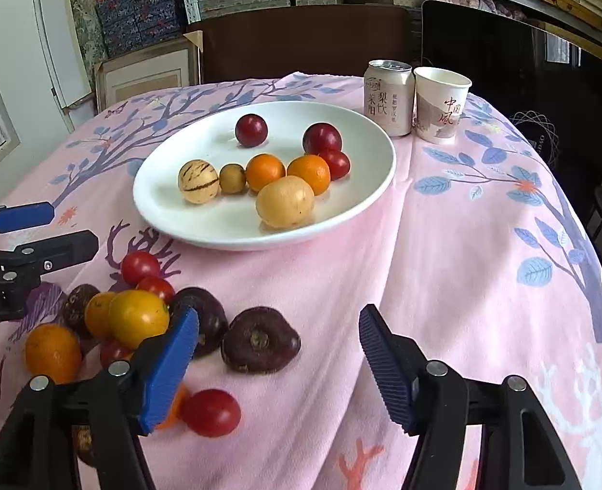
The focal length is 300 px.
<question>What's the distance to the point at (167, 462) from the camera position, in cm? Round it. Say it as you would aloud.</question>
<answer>Twelve centimetres</answer>
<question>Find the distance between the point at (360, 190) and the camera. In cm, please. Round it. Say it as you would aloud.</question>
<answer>Twenty-five centimetres</answer>
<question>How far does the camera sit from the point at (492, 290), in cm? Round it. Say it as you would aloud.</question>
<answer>Eighteen centimetres</answer>
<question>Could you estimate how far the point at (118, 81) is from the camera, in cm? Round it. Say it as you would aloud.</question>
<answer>One hundred seven centimetres</answer>
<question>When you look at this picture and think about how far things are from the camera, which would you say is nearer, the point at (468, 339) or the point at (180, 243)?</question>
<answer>The point at (468, 339)</answer>
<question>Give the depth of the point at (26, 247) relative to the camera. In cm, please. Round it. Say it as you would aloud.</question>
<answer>Ten centimetres</answer>
